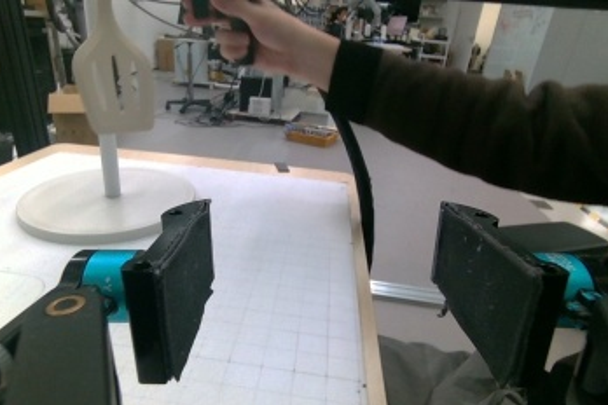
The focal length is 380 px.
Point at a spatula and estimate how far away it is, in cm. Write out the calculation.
Pixel: (112, 74)
Edge pixels: (85, 104), (152, 86)
Apparent size = sqrt((152 - 85)^2 + (104 - 86)^2) = 69 px
Actual size: about 7.6 cm
Distance = focal length * actual size / apparent size = 380 * 7.6 / 69 = 41.9 cm
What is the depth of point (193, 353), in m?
0.28
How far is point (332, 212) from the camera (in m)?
0.52
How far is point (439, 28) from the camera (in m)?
5.27
